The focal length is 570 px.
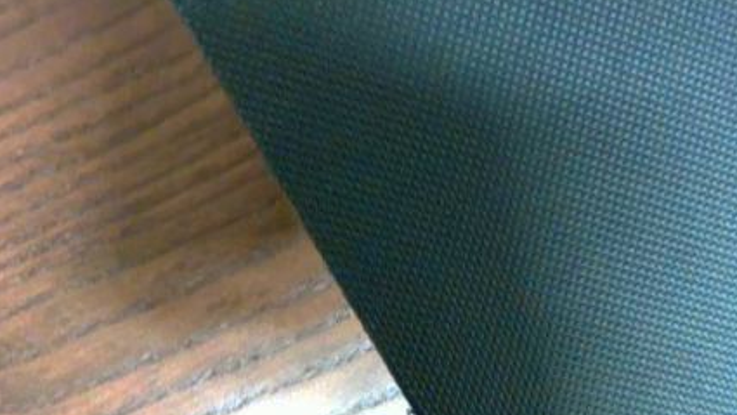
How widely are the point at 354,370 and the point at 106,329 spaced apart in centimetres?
6.2

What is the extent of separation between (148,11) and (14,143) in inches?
1.74

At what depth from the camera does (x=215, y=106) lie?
5.51 inches

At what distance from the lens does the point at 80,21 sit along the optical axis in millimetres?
137

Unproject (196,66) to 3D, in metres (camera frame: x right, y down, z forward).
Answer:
(-0.041, -0.033, 0.139)

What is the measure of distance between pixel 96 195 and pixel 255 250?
0.040 metres

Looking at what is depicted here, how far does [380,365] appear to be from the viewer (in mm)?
145

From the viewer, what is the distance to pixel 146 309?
13.9 cm

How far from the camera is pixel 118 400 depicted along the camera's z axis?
0.139 metres

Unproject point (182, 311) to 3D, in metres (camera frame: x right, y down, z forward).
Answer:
(-0.046, 0.026, 0.140)

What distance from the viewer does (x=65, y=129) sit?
137 mm

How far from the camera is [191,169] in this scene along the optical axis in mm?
140

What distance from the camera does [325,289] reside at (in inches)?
5.63
